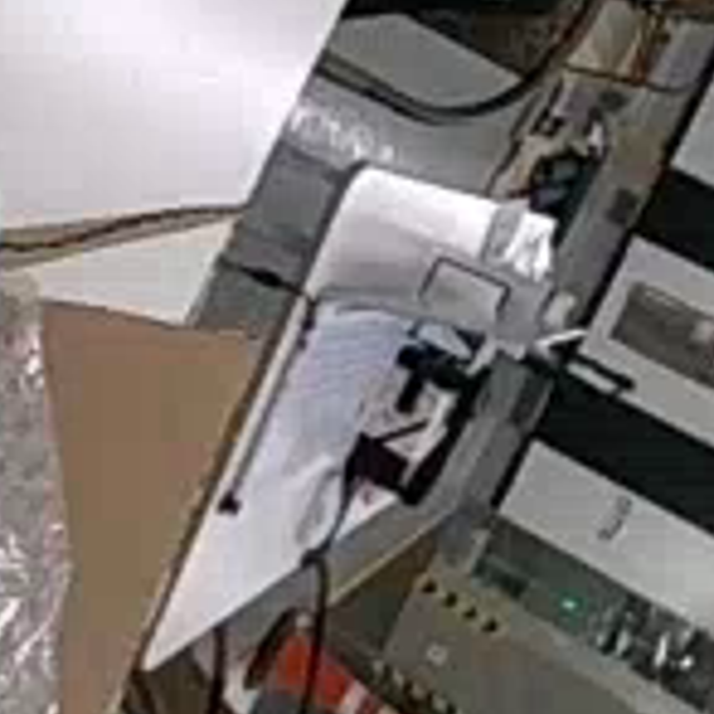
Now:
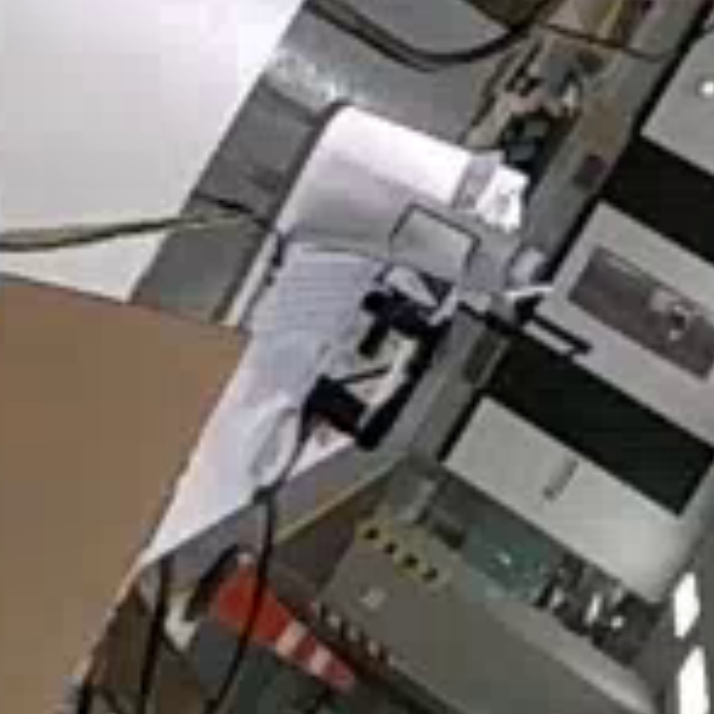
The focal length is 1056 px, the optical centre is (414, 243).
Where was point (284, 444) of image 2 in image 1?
[328, 505]
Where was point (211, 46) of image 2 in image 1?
[220, 129]
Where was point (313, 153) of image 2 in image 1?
[337, 214]
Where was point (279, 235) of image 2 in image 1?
[308, 298]
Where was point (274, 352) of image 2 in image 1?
[311, 418]
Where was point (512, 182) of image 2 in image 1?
[540, 226]
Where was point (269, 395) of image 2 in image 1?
[309, 458]
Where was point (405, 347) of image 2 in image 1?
[443, 400]
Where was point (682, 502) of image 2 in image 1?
out of view
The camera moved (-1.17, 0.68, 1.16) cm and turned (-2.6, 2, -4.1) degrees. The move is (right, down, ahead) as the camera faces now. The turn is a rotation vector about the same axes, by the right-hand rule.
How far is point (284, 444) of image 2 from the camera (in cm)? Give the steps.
In image 1: (328, 505)
Lens distortion: small
With the camera's turn undone = (328, 505) rotated by (2.6, -2, 4.1) degrees = (275, 448)
Parallax in x = 275 − 284 = -9 px, too small to triangulate
Depth by eye ≈ 148.1 cm
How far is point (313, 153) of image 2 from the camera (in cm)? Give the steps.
In image 1: (337, 214)
Lens distortion: small
With the camera's turn undone = (337, 214) rotated by (2.6, -2, 4.1) degrees = (304, 159)
Parallax in x = 304 − 313 = -9 px, too small to triangulate
Depth by eye ≈ 104.6 cm
